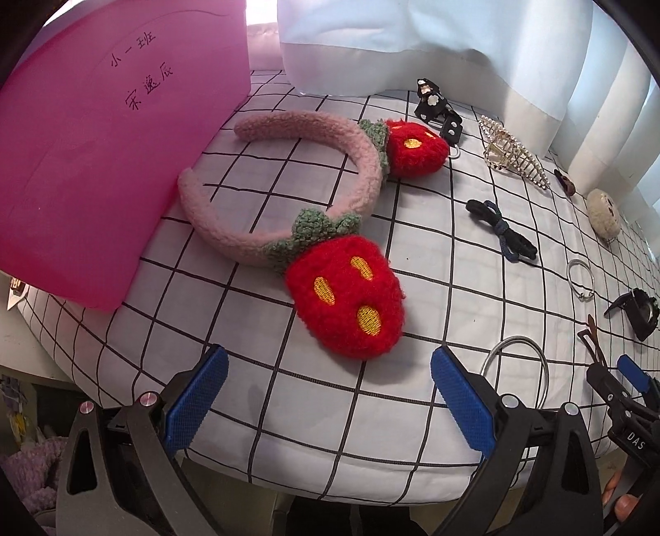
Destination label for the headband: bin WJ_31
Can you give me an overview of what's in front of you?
I'm looking at a table covered with a white cloth that has a dark grid pattern, with a plush headband and a number of small accessories spread over it. A bright pink sheet or folder with handwriting stands on the left, and pale curtains hang behind the table. My gripper's blue-padded fingers are visible at the bottom.
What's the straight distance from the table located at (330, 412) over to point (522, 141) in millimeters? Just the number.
368
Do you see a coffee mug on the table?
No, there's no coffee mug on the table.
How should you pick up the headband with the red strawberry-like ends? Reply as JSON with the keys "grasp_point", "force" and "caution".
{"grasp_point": "the middle of the fuzzy pink band", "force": "gentle", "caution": "avoid pulling on the red plush ends or bending the band open"}
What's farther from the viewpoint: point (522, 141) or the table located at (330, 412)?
point (522, 141)
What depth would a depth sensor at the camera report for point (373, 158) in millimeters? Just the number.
155
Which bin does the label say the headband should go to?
Bin WJ_31
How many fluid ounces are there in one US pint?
There are 16 US fluid ounces in one US pint.
